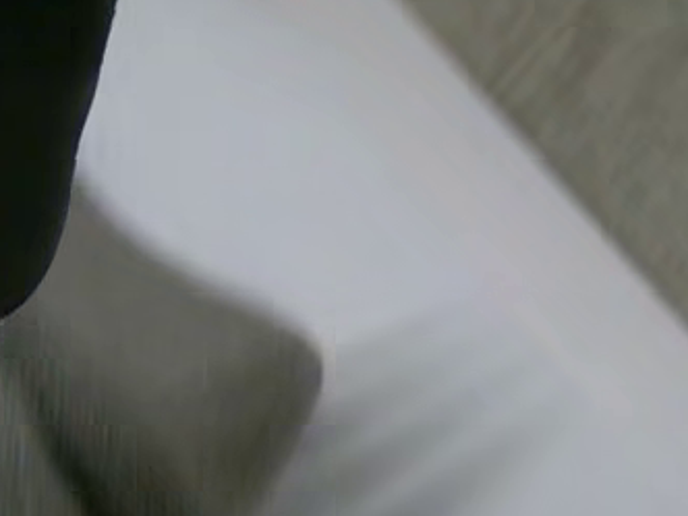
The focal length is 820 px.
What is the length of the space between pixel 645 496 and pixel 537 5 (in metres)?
0.39

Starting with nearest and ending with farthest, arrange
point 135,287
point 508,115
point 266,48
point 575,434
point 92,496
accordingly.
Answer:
1. point 92,496
2. point 135,287
3. point 575,434
4. point 266,48
5. point 508,115

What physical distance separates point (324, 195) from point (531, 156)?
0.26 meters

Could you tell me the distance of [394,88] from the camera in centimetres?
59.0

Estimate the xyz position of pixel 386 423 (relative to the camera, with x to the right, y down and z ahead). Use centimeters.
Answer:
(2.0, 7.4, 36.4)

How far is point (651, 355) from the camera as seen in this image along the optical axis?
532 millimetres

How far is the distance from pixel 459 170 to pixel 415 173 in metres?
0.05

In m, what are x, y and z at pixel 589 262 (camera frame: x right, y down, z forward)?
(0.178, 0.003, 0.575)

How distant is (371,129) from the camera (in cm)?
53.2

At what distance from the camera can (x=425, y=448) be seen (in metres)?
0.36

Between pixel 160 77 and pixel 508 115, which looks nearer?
pixel 160 77

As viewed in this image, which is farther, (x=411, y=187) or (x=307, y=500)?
(x=411, y=187)

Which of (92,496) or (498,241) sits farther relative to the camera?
(498,241)

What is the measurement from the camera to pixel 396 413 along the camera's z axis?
371 mm

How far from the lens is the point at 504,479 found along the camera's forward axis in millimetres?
377

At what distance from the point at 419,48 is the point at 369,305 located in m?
0.33

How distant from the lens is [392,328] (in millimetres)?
409

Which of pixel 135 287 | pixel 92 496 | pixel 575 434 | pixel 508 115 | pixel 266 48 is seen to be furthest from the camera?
pixel 508 115

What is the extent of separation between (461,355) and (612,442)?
0.341ft

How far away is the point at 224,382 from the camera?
1.082ft

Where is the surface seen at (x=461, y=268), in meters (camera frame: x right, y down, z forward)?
(0.070, 0.006, 0.479)

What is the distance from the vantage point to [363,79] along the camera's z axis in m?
0.57

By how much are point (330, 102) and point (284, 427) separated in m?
0.26
